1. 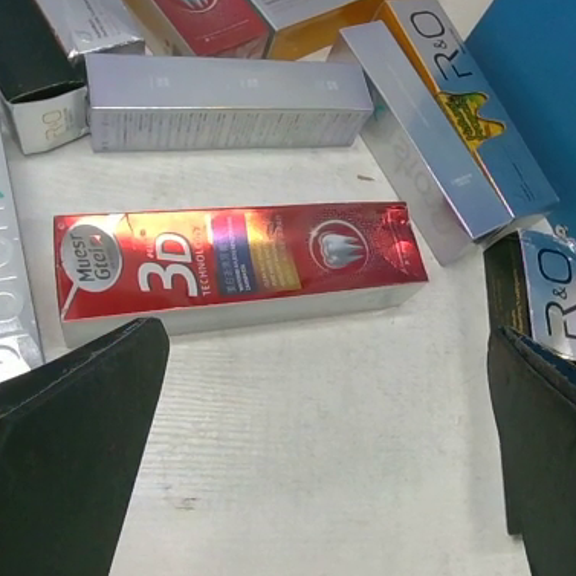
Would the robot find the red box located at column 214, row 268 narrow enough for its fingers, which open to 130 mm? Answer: yes
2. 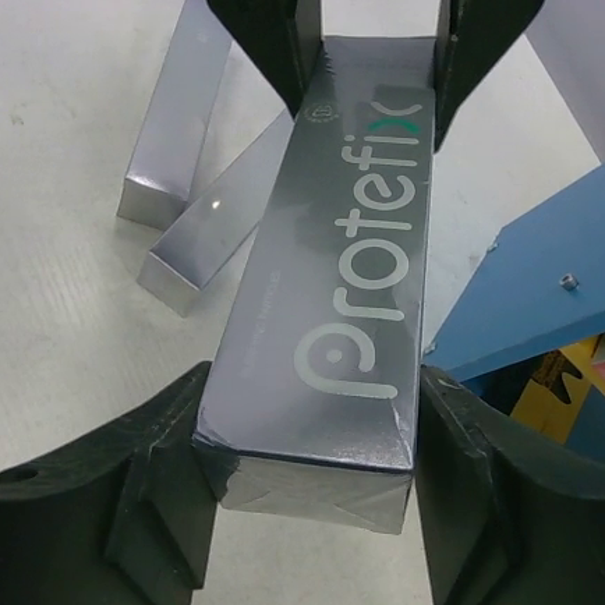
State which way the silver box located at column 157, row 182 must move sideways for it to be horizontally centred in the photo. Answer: right
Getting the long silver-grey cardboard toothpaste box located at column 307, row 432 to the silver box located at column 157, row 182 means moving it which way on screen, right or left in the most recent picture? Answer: left
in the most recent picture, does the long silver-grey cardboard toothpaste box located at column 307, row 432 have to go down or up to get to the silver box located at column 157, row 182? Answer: up
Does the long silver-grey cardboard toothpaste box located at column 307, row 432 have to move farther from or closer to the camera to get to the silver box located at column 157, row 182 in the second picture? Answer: farther
